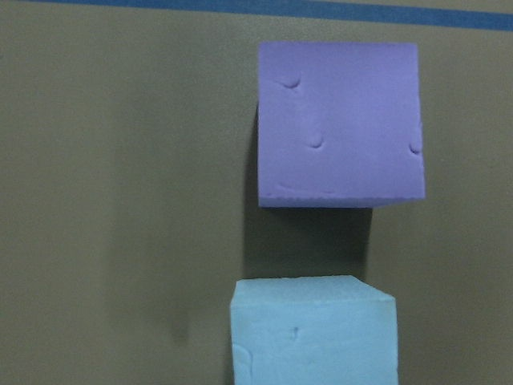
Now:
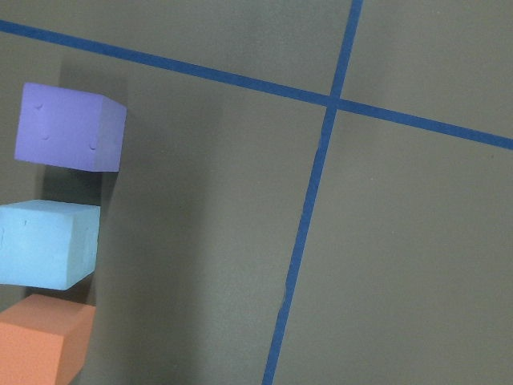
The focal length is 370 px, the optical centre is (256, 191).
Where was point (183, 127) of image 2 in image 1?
[470, 114]
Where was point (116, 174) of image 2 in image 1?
[369, 213]
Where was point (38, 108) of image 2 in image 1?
[293, 87]
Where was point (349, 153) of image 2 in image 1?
out of view
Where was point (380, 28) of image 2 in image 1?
out of view
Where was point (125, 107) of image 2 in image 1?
hidden
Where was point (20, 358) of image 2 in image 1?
out of view
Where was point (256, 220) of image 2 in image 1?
out of view
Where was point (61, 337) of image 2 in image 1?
out of view
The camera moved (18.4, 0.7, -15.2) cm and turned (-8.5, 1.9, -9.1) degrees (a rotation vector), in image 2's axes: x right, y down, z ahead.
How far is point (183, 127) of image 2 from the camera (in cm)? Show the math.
Match in image 1: (470, 114)
Lens distortion: small
Corrected for the turn = (470, 114) rotated by (8.5, -1.9, 9.1) degrees = (475, 92)
Parallax in x = 475 − 183 = 292 px
Pixels from centre = 475 − 256 = 219 px
Depth = (focal length × move right − pixels from centre × move ahead) / parallax = (370 × 18.4 − 219 × (-15.2)) / 292 = (6808 − (-3328.8)) / 292 = 10136.8 / 292 = 34.7 cm
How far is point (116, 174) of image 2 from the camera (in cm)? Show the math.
Match in image 1: (369, 213)
Lens distortion: small
Corrected for the turn = (369, 213) rotated by (8.5, -1.9, 9.1) degrees = (355, 175)
Parallax in x = 355 − 116 = 239 px
Pixels from centre = 355 − 256 = 99 px
Depth = (focal length × move right − pixels from centre × move ahead) / parallax = (370 × 18.4 − 99 × (-15.2)) / 239 = (6808 − (-1504.8)) / 239 = 8312.8 / 239 = 34.8 cm
